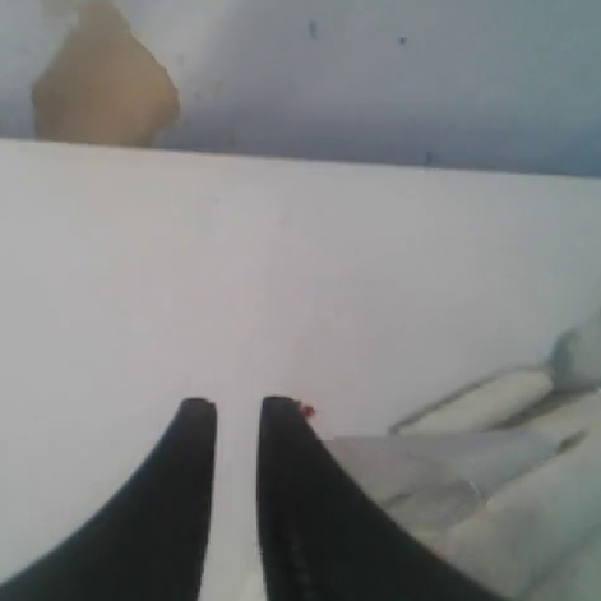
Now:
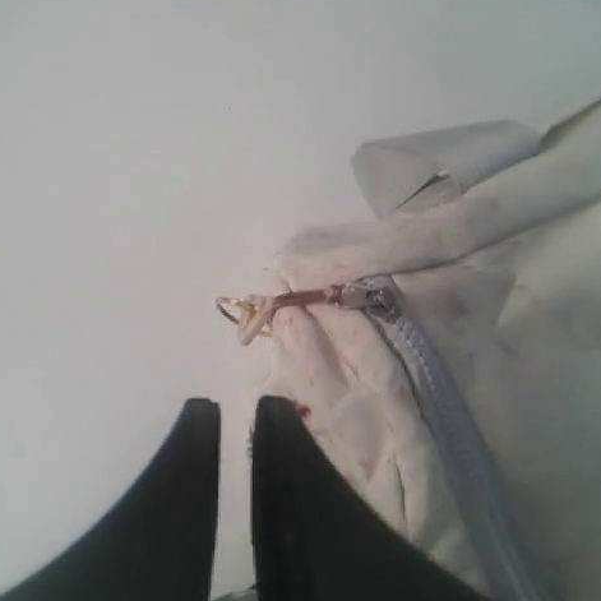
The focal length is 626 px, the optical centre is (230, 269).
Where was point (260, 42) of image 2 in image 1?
[179, 281]
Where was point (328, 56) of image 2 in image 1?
[246, 299]
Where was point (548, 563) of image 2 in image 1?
out of view
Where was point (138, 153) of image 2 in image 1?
[39, 396]
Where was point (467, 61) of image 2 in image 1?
[379, 313]
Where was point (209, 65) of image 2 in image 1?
[126, 301]
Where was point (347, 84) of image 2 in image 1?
[266, 329]
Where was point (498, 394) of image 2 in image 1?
out of view
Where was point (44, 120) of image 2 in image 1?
out of view
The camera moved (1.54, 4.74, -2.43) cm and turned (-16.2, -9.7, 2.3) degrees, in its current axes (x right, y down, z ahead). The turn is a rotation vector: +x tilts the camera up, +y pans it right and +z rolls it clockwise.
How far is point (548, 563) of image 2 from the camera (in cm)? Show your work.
Same point in image 1: out of view, so can't triangulate
Depth ≈ 24.6 cm
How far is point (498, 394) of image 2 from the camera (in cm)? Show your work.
Same point in image 1: out of view, so can't triangulate
Depth ≈ 24.8 cm
